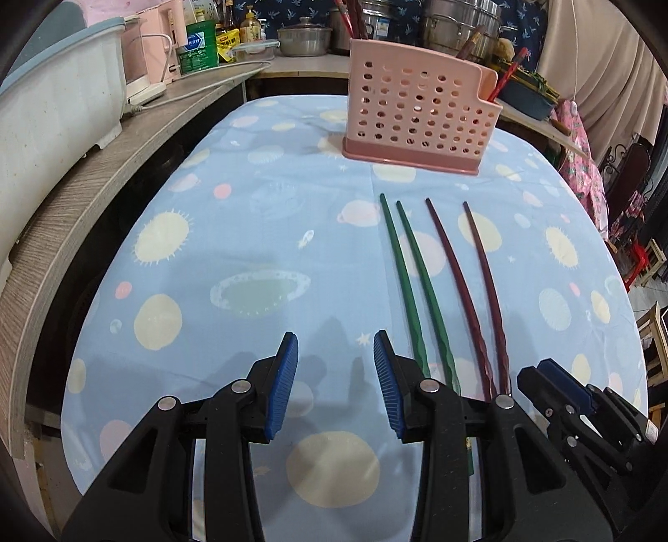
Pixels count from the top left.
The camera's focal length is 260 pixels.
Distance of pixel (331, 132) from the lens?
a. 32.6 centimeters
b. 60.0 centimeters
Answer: a
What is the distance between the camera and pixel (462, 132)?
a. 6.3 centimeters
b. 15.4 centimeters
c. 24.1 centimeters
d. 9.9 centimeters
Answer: c
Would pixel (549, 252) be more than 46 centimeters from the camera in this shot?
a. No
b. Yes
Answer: a
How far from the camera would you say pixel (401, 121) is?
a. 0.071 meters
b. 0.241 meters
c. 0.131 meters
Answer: b
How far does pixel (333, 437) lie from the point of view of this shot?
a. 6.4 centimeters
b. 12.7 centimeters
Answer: b
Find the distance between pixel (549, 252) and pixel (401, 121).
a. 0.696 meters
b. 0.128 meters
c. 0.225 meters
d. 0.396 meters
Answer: c
